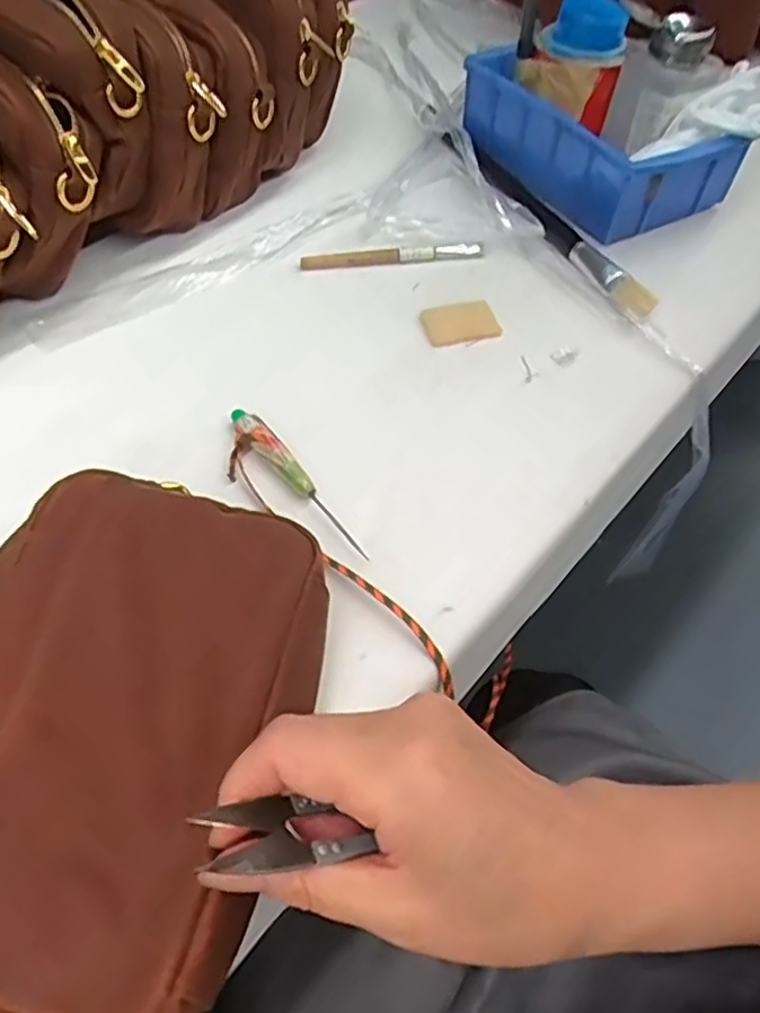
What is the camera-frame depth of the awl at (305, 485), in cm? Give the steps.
Opposite edges: (233, 432), (367, 555)
Actual span across the line of sight ≈ 9.3 cm
Span in pixels = √((367 − 233)² + (555 − 432)²) = 182 px
Focal length ≈ 720 px
Distance from the camera = focal length × actual span / span in pixels = 720 × 9.3 / 182 = 36.8 cm
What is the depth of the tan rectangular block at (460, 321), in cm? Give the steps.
Opposite edges: (422, 330), (496, 317)
Actual span across the line of sight ≈ 4.7 cm
Span in pixels = √((496 − 422)² + (330 − 317)²) = 75 px
Distance from the camera = focal length × actual span / span in pixels = 720 × 4.7 / 75 = 45.1 cm
